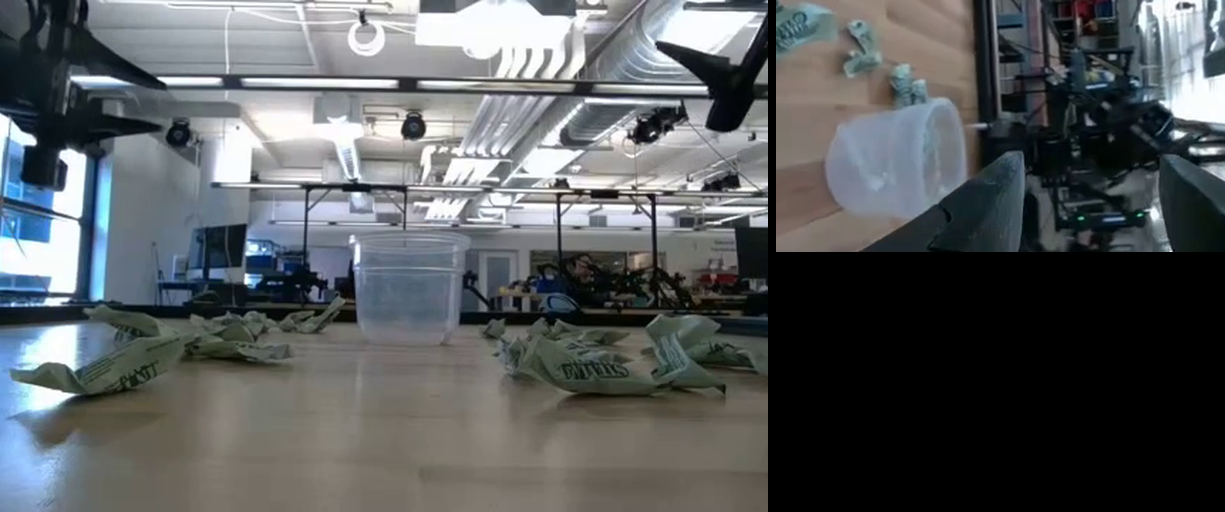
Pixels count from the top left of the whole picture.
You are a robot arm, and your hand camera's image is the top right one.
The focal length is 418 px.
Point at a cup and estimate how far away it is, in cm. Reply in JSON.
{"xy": [896, 164], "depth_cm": 30.4}
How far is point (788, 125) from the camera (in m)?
0.289
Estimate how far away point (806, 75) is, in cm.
31.0
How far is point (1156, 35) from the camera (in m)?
4.672
